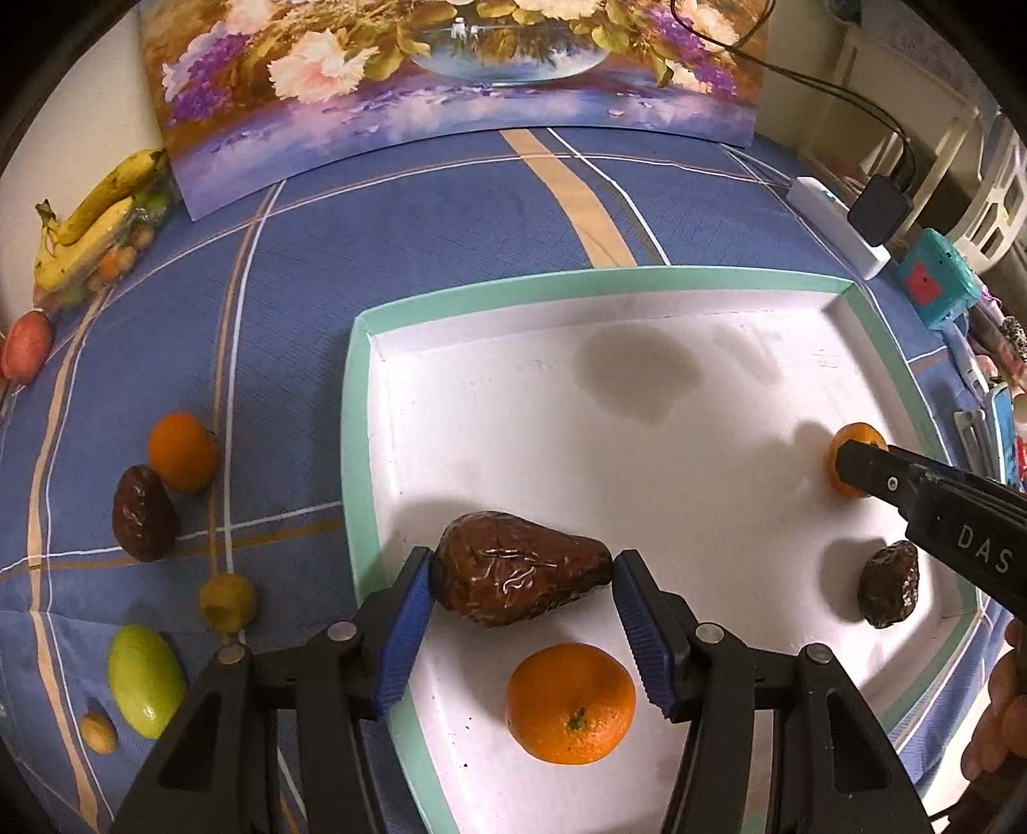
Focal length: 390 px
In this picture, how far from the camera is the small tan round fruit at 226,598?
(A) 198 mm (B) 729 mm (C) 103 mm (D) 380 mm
C
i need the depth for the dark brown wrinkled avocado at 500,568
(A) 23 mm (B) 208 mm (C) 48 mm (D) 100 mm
D
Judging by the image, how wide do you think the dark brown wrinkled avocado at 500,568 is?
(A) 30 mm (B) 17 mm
A
